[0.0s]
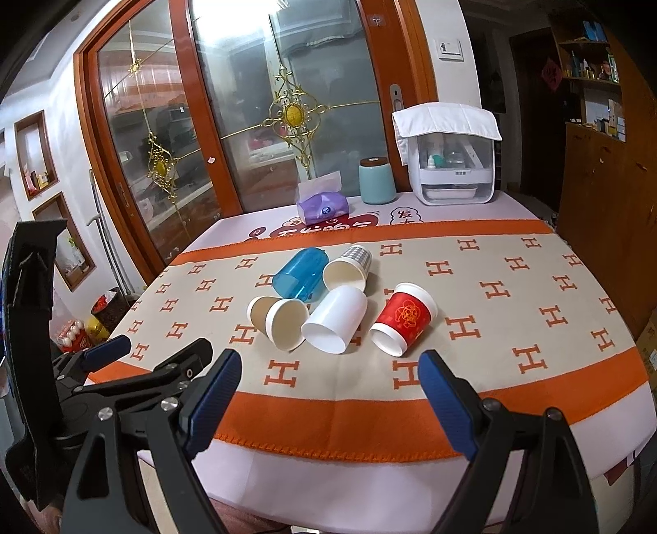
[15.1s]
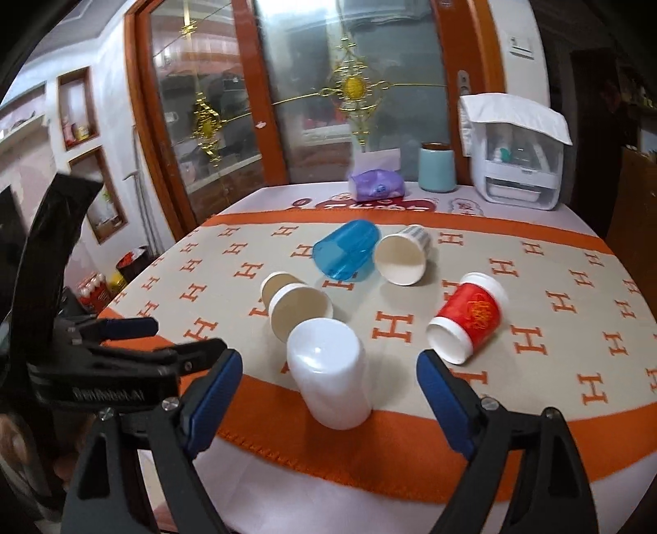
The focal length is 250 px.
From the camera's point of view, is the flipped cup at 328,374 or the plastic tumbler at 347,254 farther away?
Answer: the plastic tumbler
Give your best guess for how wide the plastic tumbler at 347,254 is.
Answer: roughly 6.7 cm
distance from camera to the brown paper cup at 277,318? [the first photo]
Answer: roughly 32.5 cm
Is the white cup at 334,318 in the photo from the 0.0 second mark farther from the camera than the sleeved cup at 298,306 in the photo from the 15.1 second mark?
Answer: yes
